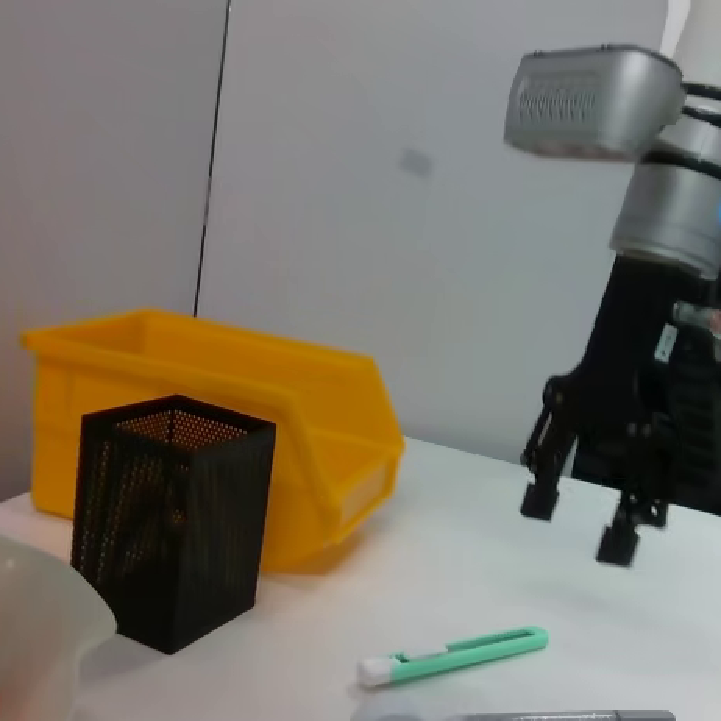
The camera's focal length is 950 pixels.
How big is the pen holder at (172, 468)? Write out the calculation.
Physical size ~ 13.8 cm
Edge pixels: (156, 649), (181, 397)
Apparent size = sqrt((181 - 156)**2 + (649 - 397)**2) = 253 px
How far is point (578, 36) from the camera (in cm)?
83.7
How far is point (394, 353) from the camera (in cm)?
91.8
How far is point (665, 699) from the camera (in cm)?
51.6
